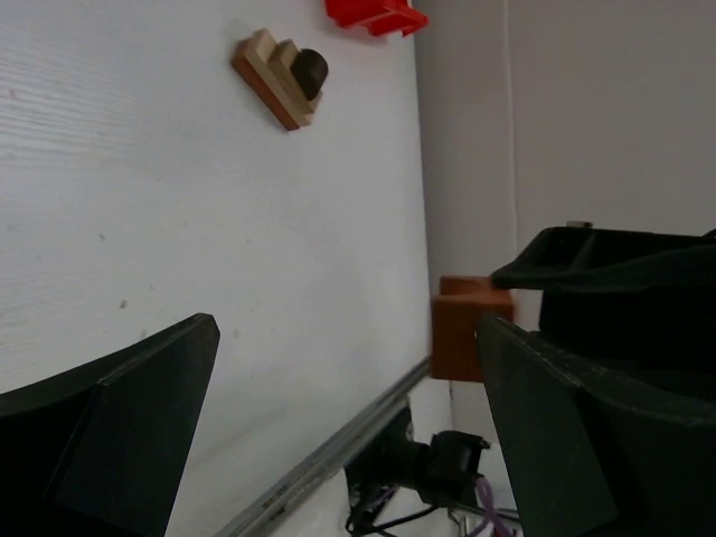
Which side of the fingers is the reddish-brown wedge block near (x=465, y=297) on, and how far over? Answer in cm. right 4 centimeters
